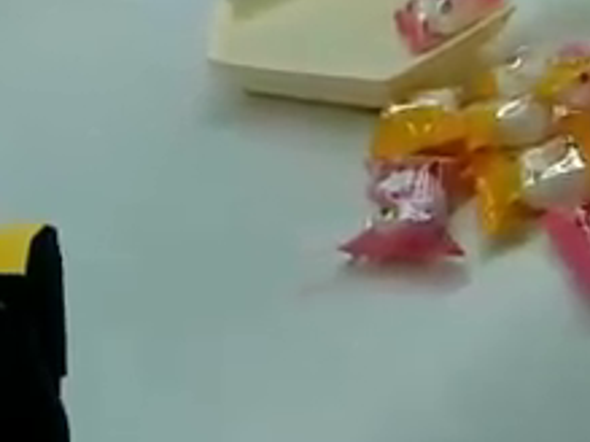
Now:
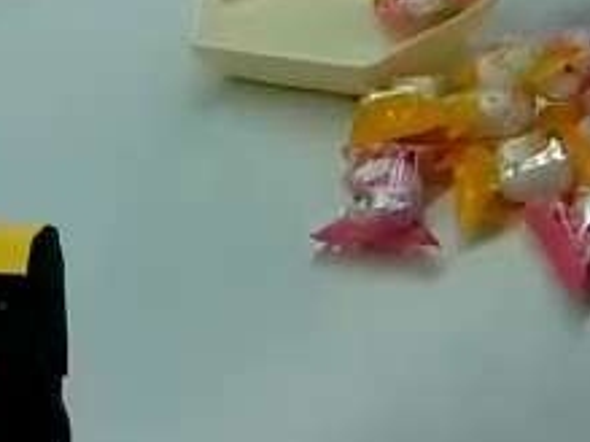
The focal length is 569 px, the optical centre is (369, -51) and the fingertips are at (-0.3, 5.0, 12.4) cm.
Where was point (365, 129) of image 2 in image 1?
[386, 141]
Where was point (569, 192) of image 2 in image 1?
[589, 199]
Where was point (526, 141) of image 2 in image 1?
[546, 150]
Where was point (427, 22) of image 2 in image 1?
[445, 34]
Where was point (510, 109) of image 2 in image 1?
[528, 118]
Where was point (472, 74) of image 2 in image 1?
[491, 84]
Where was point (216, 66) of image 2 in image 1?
[234, 80]
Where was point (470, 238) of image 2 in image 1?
[492, 247]
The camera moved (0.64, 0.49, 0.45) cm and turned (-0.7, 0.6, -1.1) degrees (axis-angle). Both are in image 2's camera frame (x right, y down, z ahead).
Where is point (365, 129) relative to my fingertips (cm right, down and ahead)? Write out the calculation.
Match in image 1: (386, 141)
Lens distortion: too large to triangulate
Estimated depth ≈ 26.6 cm
Right of the camera ≈ -0.2 cm
Down from the camera ≈ 8.7 cm
From the fingertips = (right, down, depth) - fingertips = (-0.2, 8.7, 26.6) - (-0.3, 5.0, 12.4) = (0.1, 3.7, 14.2) cm
If I closed now, would that point be between the fingertips? no
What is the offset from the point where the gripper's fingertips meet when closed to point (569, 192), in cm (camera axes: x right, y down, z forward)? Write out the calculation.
Match in image 1: (589, 199)
Lens distortion: too large to triangulate
Estimated depth ≈ 21.1 cm
Right of the camera ≈ 8.3 cm
Down from the camera ≈ 10.1 cm
From the fingertips = (right, down, depth) - fingertips = (8.3, 10.1, 21.1) - (-0.3, 5.0, 12.4) = (8.6, 5.1, 8.7) cm
If I closed now, would that point be between the fingertips? no
